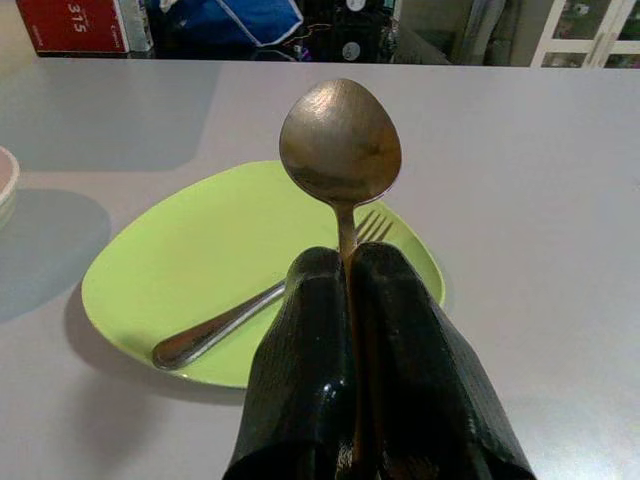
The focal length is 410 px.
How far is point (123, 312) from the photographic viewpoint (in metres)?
0.231

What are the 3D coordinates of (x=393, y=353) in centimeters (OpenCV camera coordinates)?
(1.1, 1.8, 6.2)

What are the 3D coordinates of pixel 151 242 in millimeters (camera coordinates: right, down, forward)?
(-117, 5, 281)

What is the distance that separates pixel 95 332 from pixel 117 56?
668mm

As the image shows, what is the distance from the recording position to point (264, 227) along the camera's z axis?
306mm

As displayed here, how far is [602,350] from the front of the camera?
0.229 m

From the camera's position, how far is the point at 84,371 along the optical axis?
20.6 centimetres

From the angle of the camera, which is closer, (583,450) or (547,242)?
(583,450)

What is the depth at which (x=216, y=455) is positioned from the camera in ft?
0.581

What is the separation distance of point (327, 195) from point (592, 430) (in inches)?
7.06

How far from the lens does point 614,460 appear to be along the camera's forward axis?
0.595 feet

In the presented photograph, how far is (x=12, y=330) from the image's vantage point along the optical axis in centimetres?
22.5

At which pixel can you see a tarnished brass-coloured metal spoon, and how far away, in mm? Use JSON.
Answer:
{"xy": [342, 141], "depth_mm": 127}

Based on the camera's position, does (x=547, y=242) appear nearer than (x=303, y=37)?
Yes

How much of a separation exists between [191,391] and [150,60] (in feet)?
2.095

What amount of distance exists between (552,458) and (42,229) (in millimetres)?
348

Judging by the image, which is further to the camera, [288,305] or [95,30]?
[95,30]

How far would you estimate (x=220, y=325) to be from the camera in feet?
0.747
